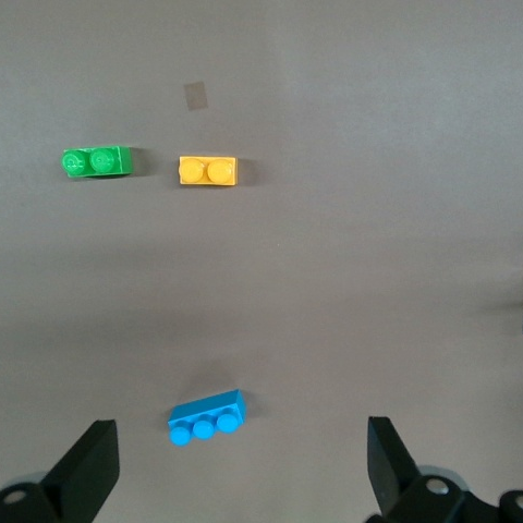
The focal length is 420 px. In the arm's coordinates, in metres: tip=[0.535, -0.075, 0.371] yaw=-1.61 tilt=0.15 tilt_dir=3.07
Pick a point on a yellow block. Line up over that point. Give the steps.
Yellow block: at (208, 170)
Where the gripper would land: (264, 245)
Offset right in the image ≈ -0.060 m
Offset up in the image ≈ 0.094 m
Image right, in the arm's axes = (cos(yaw), sin(yaw)) = (cos(-1.61), sin(-1.61)) = (-0.039, -0.999)
Image up, in the arm's axes = (-sin(yaw), cos(yaw)) = (0.999, -0.039)
Move = offset right · image right + offset up · image up = -0.060 · (-0.039, -0.999) + 0.094 · (0.999, -0.039) = (0.096, 0.056) m
Goal = tip + move = (0.535, -0.075) + (0.096, 0.056) = (0.631, -0.019) m
Distance to move = √(0.096² + 0.056²) = 0.111 m
Lined up already (within 0.02 m)? 0.111 ≥ 0.02, so no
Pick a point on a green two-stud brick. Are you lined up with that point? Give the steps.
Green two-stud brick: at (96, 162)
Where the gripper would land: (264, 245)
Offset right in the image ≈ -0.179 m
Offset up in the image ≈ 0.104 m
Image right, in the arm's axes = (cos(yaw), sin(yaw)) = (cos(-1.61), sin(-1.61)) = (-0.039, -0.999)
Image up, in the arm's axes = (-sin(yaw), cos(yaw)) = (0.999, -0.039)
Move = offset right · image right + offset up · image up = -0.179 · (-0.039, -0.999) + 0.104 · (0.999, -0.039) = (0.111, 0.175) m
Goal = tip + move = (0.535, -0.075) + (0.111, 0.175) = (0.646, 0.100) m
Distance to move = √(0.111² + 0.175²) = 0.207 m
Lined up (within 0.02 m)? 0.207 ≥ 0.02, so no
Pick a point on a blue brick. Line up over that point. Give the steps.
Blue brick: at (205, 416)
Where the gripper would land: (264, 245)
Offset right in the image ≈ -0.081 m
Offset up in the image ≈ -0.217 m
Image right, in the arm's axes = (cos(yaw), sin(yaw)) = (cos(-1.61), sin(-1.61)) = (-0.039, -0.999)
Image up, in the arm's axes = (-sin(yaw), cos(yaw)) = (0.999, -0.039)
Move = offset right · image right + offset up · image up = -0.081 · (-0.039, -0.999) + (-0.217) · (0.999, -0.039) = (-0.214, 0.089) m
Goal = tip + move = (0.535, -0.075) + (-0.214, 0.089) = (0.321, 0.014) m
Distance to move = √((-0.214)² + 0.089²) = 0.232 m
Lined up already (within 0.02 m)? 0.232 ≥ 0.02, so no
